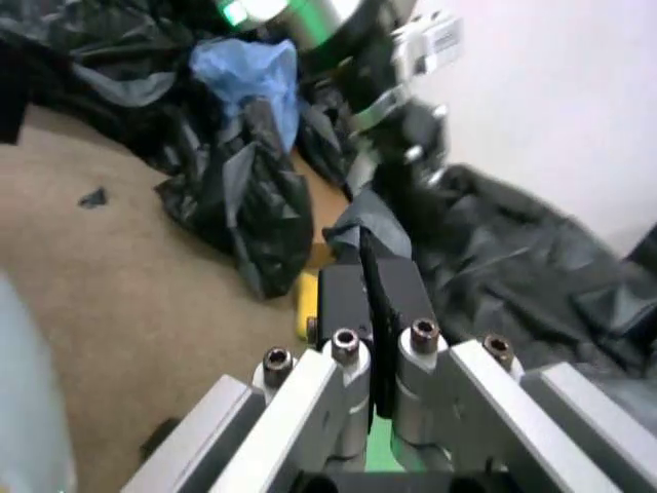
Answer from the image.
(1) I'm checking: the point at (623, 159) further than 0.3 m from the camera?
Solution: Yes
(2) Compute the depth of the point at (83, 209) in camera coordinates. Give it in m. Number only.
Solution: 0.582
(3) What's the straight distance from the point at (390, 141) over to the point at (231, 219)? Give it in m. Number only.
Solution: 0.396
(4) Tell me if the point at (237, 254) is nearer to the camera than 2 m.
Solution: Yes
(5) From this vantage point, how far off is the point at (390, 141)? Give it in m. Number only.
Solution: 0.258
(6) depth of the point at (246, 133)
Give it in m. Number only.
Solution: 0.644
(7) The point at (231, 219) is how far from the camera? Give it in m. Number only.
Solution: 0.590
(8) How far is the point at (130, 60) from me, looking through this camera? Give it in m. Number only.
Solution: 0.659
